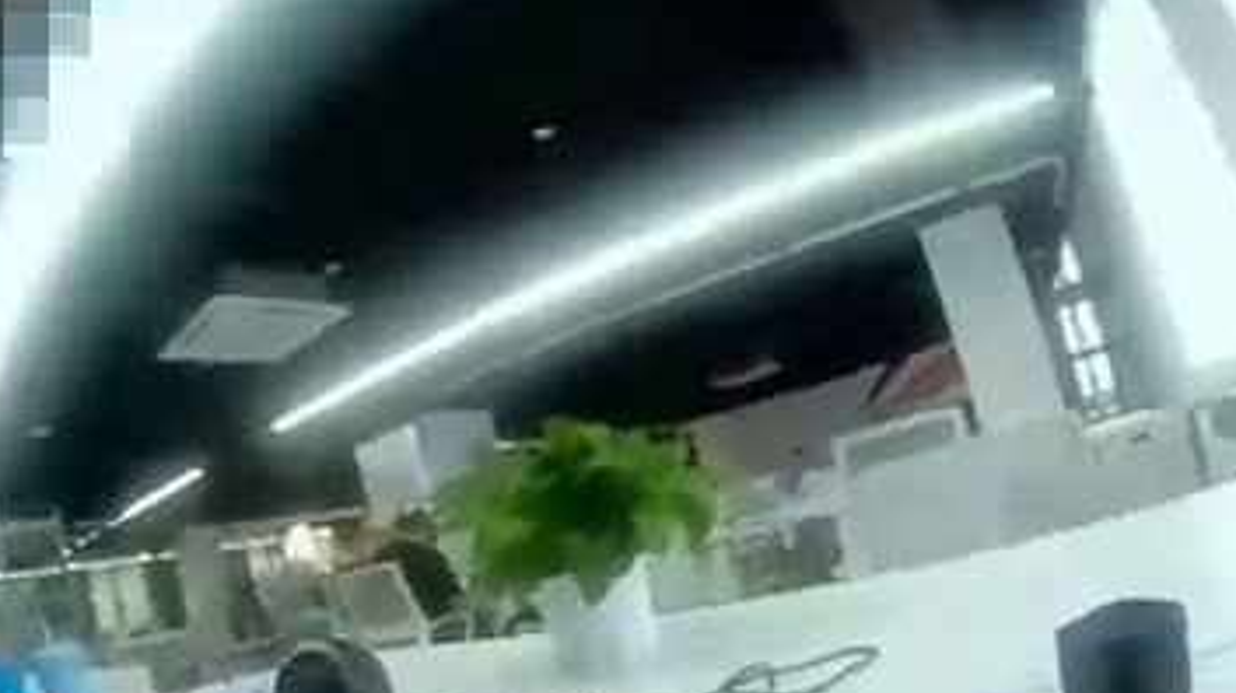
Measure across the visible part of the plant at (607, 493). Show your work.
Actual size ≈ 30.3 cm
Edges: (475, 562), (693, 449)
Apparent size = √((693 − 475)² + (562 − 449)²) = 246 px
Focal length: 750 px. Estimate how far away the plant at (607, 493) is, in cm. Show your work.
Distance from the camera = focal length × actual size ÷ apparent size = 750 × 30.3 ÷ 246 = 92.4 cm
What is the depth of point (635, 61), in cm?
277.5
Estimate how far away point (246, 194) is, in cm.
285.8
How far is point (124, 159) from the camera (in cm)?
234.5
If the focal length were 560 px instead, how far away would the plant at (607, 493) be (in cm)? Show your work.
Distance from the camera = focal length × actual size ÷ apparent size = 560 × 30.3 ÷ 246 = 69.0 cm
